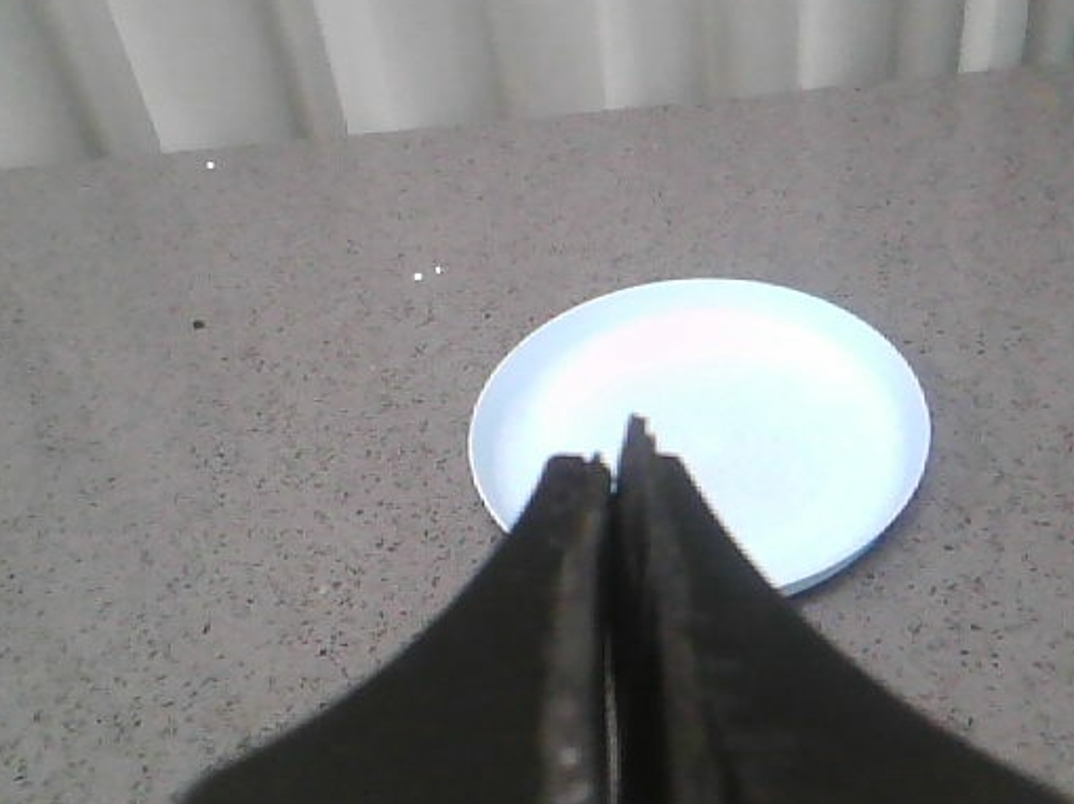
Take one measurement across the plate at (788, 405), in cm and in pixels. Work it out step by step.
True span ≈ 18.5 cm
Edges: (492, 374), (924, 470)
Span in the image = √((924 − 492)² + (470 − 374)²) = 443 px
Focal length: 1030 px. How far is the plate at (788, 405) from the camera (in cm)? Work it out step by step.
Depth = focal length × true span ÷ span in the image = 1030 × 18.5 ÷ 443 = 43.0 cm
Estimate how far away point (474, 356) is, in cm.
49.8
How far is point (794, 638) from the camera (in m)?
0.080
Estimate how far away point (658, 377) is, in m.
0.469
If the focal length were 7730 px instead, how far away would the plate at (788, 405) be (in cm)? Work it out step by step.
Depth = focal length × true span ÷ span in the image = 7730 × 18.5 ÷ 443 = 322.8 cm
